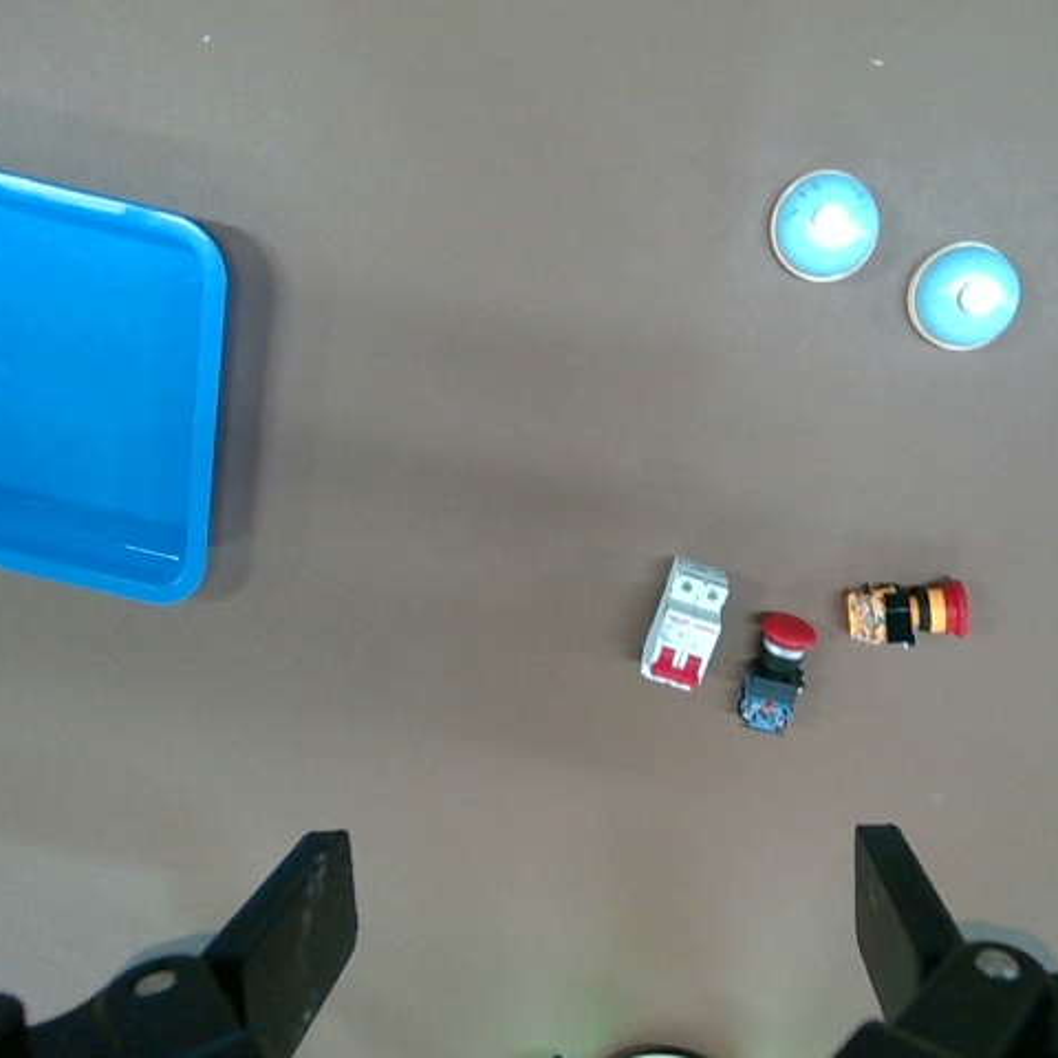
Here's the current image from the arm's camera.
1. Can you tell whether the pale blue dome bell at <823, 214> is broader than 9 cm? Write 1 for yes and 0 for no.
0
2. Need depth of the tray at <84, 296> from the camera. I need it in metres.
The camera is 0.561 m from the tray at <84, 296>.
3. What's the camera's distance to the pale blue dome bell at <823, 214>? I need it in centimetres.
48.3 cm from the camera.
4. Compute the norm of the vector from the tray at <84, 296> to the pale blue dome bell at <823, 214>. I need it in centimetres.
Somewhere around 48.2 cm.
